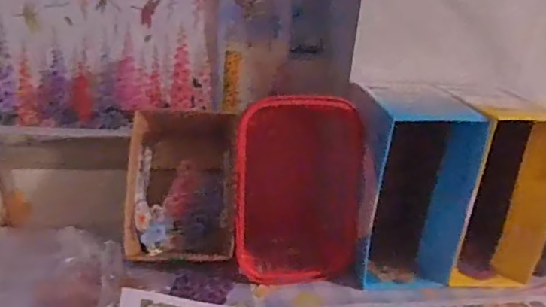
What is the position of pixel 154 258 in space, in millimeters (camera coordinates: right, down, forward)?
(-133, 118, 554)

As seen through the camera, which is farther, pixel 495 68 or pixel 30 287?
pixel 495 68

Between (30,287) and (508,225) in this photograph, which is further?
(508,225)

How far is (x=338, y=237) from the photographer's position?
2.047ft

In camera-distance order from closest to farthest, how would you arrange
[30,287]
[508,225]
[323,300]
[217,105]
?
[30,287] < [323,300] < [508,225] < [217,105]

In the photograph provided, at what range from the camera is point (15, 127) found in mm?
675

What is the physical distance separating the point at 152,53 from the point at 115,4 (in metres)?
0.078

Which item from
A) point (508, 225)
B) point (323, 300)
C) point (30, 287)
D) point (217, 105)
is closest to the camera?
point (30, 287)

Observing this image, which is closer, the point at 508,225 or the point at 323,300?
the point at 323,300

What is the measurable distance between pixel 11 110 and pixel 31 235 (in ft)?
0.691

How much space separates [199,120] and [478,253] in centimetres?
40.0

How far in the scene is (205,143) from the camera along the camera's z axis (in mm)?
623

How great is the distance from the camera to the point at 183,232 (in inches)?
24.26

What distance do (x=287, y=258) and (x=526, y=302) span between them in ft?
0.981

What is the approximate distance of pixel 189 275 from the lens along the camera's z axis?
0.590 m

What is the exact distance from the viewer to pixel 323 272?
2.053ft

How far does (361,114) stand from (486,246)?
0.848 feet

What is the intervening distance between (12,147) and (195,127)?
25.5cm

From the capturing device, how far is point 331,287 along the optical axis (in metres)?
0.603

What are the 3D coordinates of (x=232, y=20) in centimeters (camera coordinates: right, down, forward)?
(-5.7, -18.4, 68.4)

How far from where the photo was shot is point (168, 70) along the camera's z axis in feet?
2.288

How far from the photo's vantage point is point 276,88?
0.718m

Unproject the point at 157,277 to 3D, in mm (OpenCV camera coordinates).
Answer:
(-126, 135, 541)
